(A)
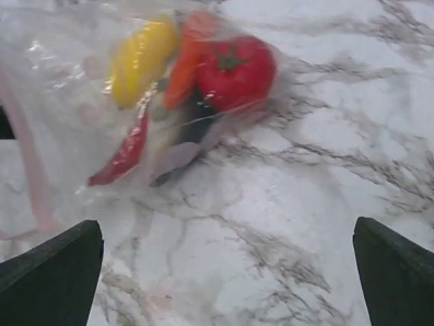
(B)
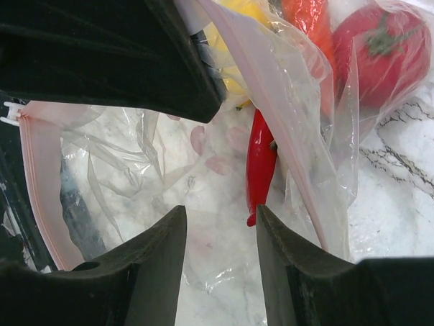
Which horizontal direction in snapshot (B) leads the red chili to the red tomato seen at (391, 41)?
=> right
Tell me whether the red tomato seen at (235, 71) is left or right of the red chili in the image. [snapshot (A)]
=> right
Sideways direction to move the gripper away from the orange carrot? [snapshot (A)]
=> right
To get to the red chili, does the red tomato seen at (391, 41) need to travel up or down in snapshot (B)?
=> down
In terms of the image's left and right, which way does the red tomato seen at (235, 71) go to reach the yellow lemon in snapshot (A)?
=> left
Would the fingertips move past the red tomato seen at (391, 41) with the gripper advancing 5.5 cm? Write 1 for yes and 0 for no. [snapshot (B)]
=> 0
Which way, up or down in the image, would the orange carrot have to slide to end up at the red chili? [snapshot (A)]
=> down
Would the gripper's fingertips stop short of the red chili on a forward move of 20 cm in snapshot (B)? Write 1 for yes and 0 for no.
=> 0
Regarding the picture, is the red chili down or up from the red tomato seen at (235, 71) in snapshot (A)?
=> down
